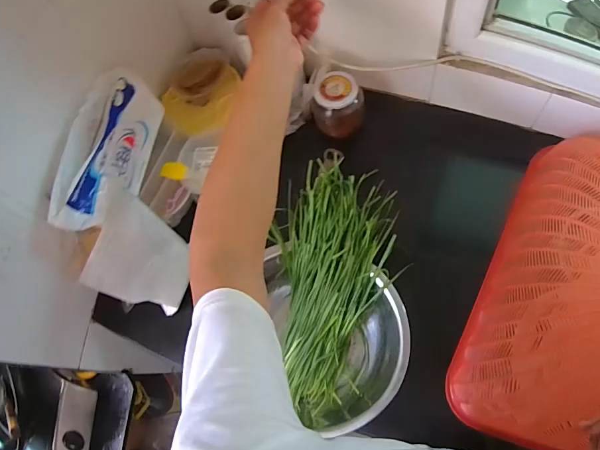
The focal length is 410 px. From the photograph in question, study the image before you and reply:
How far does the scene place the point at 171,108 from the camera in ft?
2.29

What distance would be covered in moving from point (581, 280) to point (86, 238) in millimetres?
704

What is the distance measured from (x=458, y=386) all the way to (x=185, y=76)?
0.69 metres

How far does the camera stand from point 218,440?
0.21m

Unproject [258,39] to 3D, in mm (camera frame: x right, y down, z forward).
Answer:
(-52, -194, 401)

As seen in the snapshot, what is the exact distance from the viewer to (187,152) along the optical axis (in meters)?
0.64

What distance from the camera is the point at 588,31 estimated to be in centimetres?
51.7

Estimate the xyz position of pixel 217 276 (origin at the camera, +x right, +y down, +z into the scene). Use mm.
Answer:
(-72, 45, 346)

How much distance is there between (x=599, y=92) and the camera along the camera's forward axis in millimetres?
492

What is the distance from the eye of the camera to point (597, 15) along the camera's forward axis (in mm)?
543

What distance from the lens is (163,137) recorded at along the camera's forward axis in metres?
0.64

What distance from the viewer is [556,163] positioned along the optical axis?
53.3 centimetres

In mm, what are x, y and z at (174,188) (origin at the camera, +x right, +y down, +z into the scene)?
(-221, -59, 685)

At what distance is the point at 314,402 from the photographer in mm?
578
